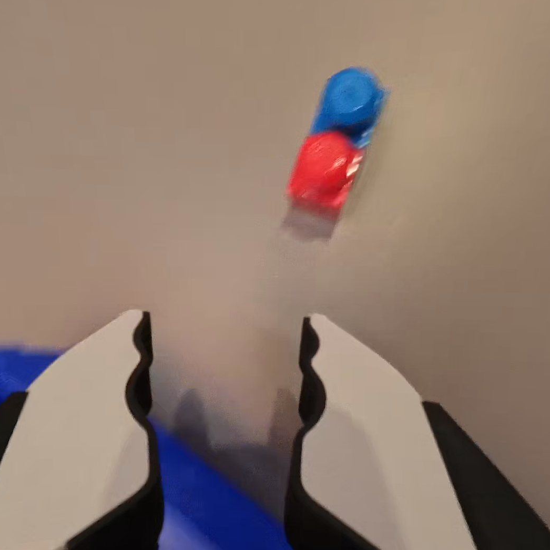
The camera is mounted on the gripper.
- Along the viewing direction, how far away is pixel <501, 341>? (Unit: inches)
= 10.4
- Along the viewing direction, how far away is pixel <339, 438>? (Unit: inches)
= 3.1
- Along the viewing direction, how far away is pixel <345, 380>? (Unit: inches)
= 3.8
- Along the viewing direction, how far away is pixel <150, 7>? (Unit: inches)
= 11.9
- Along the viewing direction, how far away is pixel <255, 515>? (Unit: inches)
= 9.5
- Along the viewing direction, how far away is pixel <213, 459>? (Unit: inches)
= 10.7
